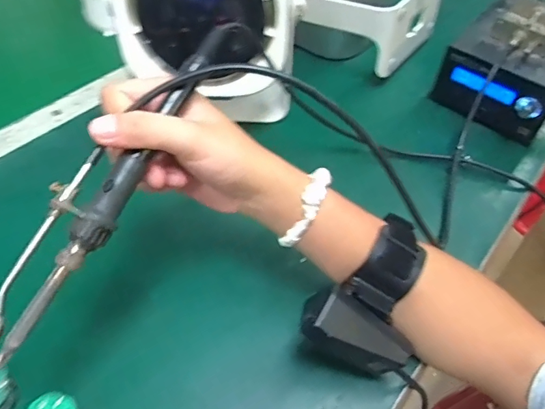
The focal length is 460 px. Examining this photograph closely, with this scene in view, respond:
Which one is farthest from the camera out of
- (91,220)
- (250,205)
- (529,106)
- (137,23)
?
(529,106)

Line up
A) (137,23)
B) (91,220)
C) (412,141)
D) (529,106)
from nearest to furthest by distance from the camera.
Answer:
(91,220)
(137,23)
(529,106)
(412,141)

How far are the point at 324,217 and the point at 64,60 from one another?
0.962 meters

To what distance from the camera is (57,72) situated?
1.062 meters

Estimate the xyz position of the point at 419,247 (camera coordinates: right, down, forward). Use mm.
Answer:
(97, 29, 297)

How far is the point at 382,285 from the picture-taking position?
11.64 inches

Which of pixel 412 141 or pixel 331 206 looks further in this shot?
pixel 412 141

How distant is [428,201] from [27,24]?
940 mm

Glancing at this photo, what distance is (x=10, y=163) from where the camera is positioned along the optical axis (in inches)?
17.03

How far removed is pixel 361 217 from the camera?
0.303 metres

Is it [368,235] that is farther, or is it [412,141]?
[412,141]

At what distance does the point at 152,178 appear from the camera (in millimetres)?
263

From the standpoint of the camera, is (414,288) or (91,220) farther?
(414,288)

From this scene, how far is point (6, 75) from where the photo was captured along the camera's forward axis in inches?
40.47

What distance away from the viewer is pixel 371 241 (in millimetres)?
296

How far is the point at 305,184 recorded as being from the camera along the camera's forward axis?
287 millimetres

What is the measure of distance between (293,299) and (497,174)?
0.245 metres

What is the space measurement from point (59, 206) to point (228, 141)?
9.5 centimetres

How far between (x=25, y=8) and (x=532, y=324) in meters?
1.070

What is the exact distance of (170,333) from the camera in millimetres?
356

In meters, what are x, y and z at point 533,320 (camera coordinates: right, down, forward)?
(0.176, 0.078, 0.301)

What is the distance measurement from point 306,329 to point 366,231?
74mm

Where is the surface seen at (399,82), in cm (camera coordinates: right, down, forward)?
(15.5, -14.8, 54.2)
